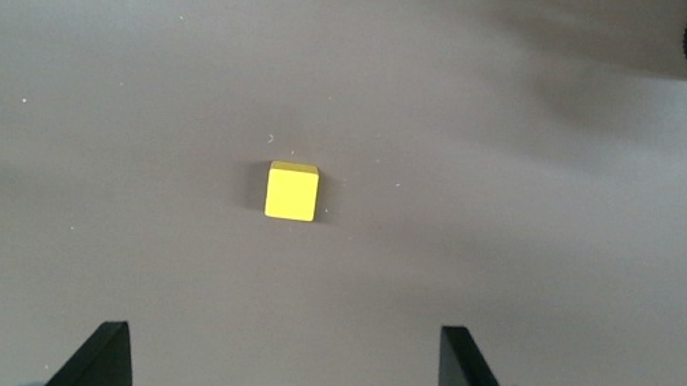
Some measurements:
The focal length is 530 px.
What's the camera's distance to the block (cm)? around 54.4 centimetres
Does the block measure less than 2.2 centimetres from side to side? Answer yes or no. no
